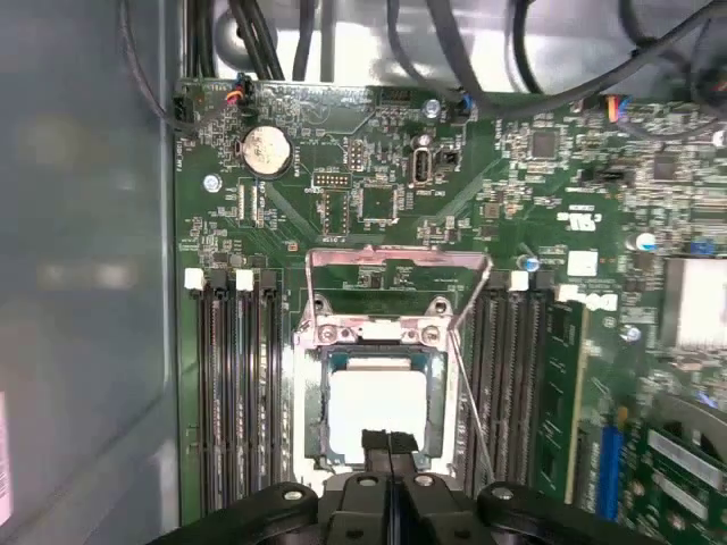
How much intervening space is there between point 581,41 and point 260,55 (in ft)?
0.497

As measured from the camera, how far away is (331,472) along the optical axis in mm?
211

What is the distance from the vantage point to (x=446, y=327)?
210 mm

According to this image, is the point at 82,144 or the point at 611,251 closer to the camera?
the point at 82,144

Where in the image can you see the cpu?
(375, 400)

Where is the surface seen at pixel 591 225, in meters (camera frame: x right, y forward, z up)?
(0.107, 0.209, 0.025)

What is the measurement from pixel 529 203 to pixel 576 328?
0.061 meters

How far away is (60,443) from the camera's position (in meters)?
0.123

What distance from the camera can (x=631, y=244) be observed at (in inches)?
8.26

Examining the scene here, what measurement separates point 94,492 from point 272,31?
0.654ft

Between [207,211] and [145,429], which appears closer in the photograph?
[145,429]

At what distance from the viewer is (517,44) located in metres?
0.205

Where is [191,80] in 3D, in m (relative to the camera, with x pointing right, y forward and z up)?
(-0.074, 0.192, 0.085)

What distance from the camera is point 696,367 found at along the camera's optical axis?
21.7cm

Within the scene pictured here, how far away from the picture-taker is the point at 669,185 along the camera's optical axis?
0.686 feet

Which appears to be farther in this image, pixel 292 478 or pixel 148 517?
pixel 292 478

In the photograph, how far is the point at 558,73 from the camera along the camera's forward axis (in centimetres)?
21.3

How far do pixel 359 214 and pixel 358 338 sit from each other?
57mm
